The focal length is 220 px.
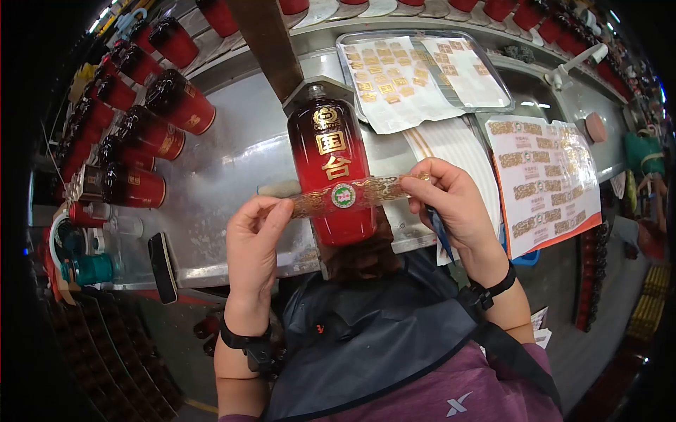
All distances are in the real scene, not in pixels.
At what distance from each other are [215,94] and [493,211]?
61.6cm

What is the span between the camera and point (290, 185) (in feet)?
0.775

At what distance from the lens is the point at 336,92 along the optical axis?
0.820 ft

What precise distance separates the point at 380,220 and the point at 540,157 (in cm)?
40.4

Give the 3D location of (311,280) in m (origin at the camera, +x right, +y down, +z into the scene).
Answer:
(-0.080, 0.122, 0.374)

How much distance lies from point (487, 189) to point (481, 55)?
330 mm

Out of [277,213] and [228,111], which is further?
[228,111]

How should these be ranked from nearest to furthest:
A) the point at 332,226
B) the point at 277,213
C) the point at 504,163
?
the point at 277,213, the point at 332,226, the point at 504,163

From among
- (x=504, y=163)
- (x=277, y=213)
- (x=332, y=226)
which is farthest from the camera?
(x=504, y=163)

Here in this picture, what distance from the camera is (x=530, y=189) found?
1.093 ft

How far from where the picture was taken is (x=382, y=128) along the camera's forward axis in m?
0.307

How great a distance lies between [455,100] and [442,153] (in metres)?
0.119

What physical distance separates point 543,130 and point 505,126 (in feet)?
0.521

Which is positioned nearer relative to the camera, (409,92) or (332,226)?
(332,226)

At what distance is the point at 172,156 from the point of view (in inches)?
13.02

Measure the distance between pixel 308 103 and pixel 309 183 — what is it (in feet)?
0.323

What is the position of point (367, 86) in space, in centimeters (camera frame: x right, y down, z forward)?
(2.2, -23.3, 34.8)

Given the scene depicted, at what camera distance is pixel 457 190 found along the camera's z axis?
21.4cm

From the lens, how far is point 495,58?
14.00 inches

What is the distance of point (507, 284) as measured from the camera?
23.0 cm

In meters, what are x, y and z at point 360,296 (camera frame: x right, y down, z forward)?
(0.008, 0.125, 0.311)

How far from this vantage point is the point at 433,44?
35.7cm

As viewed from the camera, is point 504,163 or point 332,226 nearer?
point 332,226
